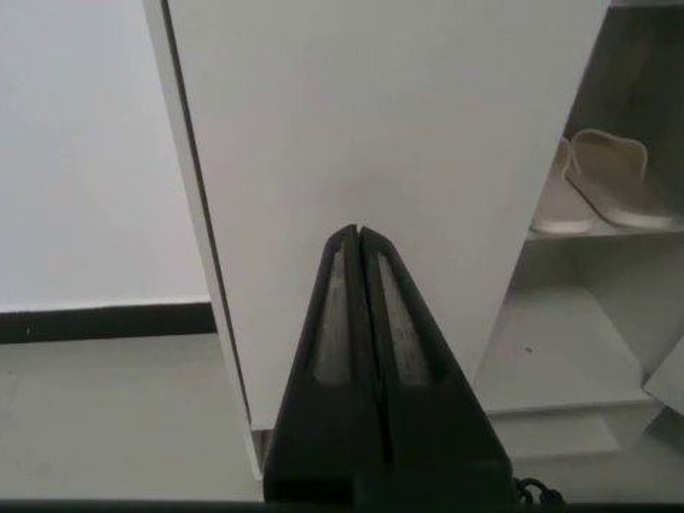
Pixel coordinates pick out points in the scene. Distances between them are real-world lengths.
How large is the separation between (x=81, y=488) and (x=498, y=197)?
20.98 inches

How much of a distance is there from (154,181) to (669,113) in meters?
0.52

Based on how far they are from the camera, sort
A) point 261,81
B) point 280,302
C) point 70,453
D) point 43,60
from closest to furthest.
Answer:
1. point 261,81
2. point 280,302
3. point 43,60
4. point 70,453

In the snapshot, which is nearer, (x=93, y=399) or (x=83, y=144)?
(x=83, y=144)

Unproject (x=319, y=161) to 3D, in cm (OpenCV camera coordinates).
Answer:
(-1.2, -5.0, 25.1)

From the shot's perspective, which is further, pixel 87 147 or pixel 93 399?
pixel 93 399

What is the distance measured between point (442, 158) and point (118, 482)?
0.50m

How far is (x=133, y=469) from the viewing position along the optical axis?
0.53 m

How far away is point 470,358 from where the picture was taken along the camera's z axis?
39.2 centimetres

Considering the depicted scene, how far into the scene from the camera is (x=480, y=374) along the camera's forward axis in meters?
0.50

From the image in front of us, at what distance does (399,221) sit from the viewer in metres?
0.29

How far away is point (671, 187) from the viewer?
44.3cm

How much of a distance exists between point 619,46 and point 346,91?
39.3 centimetres

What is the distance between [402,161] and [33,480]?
55.2 centimetres

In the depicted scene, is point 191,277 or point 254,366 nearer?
point 254,366

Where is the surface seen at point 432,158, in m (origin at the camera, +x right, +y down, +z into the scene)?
(0.049, -0.053, 0.260)

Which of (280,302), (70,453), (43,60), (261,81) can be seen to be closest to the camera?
(261,81)

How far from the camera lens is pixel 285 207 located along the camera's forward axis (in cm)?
26.6

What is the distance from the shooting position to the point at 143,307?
62.7 cm

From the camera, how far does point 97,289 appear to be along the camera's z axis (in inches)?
23.88

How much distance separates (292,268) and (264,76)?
0.399 ft

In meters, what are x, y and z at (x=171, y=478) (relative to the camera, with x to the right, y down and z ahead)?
(-0.193, 0.251, 0.521)

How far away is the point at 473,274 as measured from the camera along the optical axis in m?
0.33
